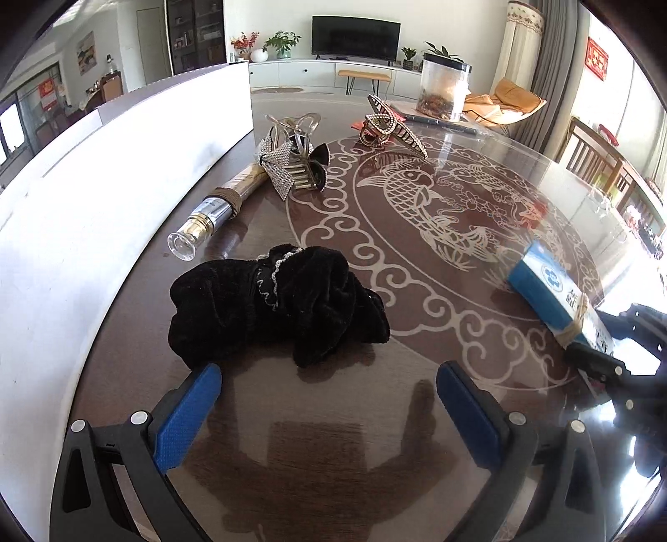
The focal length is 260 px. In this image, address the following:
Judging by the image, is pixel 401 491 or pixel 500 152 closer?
pixel 401 491

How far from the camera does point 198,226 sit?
12.9 cm

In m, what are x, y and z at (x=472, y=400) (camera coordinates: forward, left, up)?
(0.073, -0.051, -0.039)

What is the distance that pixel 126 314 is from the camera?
119 millimetres

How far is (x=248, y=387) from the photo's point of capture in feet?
0.341

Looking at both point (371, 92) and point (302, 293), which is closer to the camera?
point (302, 293)

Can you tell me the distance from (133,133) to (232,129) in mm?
145

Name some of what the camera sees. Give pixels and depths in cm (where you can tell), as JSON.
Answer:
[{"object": "small glass spray bottle", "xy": [216, 208]}, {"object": "clear jar", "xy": [443, 89]}, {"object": "black velvet scrunchie", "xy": [271, 309], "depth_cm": 10.3}, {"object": "white box wall", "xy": [125, 166], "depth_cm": 11.7}]

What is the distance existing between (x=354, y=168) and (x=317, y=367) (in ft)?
0.572

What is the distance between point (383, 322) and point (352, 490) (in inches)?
2.93

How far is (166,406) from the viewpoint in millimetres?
67

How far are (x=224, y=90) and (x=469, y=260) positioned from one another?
28.6 cm

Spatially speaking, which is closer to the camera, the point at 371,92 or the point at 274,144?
the point at 274,144

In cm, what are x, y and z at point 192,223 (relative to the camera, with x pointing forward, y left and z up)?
(12.8, 7.6, 3.7)

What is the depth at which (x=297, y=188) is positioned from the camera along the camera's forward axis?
0.184m

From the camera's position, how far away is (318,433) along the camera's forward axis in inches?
3.71

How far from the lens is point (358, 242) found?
15.5 cm

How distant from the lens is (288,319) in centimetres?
10.4
